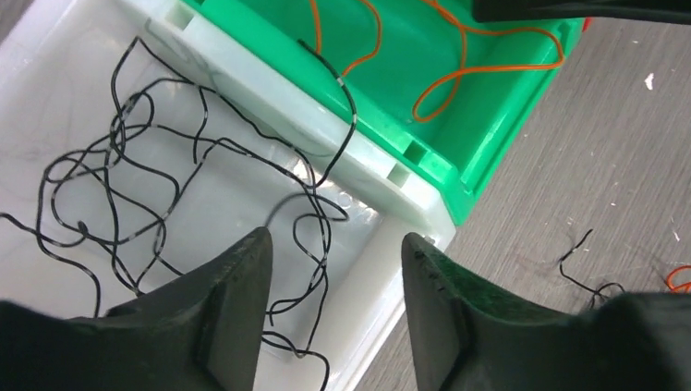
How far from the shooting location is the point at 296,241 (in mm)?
210

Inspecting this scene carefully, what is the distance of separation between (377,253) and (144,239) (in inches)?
4.61

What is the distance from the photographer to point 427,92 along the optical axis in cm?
22.3

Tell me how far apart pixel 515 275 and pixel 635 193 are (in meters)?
0.100

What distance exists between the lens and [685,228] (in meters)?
0.272

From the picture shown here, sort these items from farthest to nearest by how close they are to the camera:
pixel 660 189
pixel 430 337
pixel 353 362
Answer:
pixel 660 189 → pixel 353 362 → pixel 430 337

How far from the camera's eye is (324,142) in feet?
0.462

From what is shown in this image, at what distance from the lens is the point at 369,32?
214 millimetres

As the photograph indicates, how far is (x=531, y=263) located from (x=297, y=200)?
0.151 meters

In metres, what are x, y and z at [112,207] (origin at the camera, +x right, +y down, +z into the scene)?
(-0.115, 0.006, 0.194)

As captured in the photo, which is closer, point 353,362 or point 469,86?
point 353,362

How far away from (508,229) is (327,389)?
0.468 feet

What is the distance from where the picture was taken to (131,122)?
0.194 m

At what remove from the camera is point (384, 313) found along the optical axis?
182 mm

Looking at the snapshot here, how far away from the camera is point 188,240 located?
0.203 m

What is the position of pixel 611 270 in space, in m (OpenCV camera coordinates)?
(0.174, 0.049, 0.261)

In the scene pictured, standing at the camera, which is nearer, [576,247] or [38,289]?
[38,289]

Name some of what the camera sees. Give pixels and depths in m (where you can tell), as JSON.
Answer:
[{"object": "green bin", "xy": [496, 123], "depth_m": 0.187}, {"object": "white bin", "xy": [34, 68], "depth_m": 0.121}, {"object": "short black strand", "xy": [579, 283]}]
